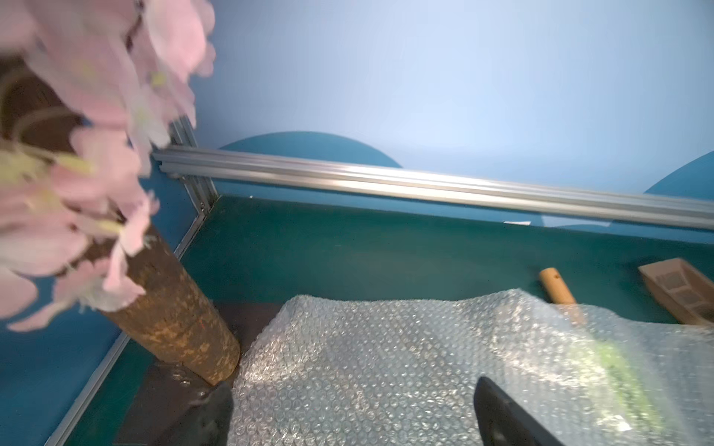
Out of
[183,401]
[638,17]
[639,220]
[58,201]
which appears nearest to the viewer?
[58,201]

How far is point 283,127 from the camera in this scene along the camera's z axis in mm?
409

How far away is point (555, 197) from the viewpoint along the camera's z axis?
0.376 metres

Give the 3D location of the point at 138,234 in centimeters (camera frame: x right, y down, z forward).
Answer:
(-9.9, 0.2, 11.5)

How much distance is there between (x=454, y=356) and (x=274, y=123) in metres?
0.402

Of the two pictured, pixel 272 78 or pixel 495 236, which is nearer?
pixel 272 78

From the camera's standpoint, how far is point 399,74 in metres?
0.350

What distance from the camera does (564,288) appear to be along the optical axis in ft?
1.104

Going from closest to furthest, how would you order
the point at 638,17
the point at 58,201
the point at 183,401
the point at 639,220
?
the point at 58,201 → the point at 183,401 → the point at 638,17 → the point at 639,220

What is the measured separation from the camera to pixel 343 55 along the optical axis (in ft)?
1.098

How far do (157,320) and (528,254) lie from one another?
1.551 feet

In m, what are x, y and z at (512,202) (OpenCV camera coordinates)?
(0.242, -0.037, 0.380)

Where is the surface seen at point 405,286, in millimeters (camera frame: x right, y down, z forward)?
(71, 74, 342)

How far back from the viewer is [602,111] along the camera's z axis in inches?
14.28

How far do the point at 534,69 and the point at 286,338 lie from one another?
1.474ft

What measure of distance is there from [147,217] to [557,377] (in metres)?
0.391

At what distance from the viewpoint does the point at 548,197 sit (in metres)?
0.376

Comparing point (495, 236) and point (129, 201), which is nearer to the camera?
point (129, 201)

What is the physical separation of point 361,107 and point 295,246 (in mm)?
224

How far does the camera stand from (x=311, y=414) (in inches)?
9.60

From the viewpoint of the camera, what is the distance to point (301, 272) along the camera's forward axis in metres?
0.352

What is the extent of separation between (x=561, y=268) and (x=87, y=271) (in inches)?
20.39

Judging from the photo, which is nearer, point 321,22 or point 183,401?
point 183,401
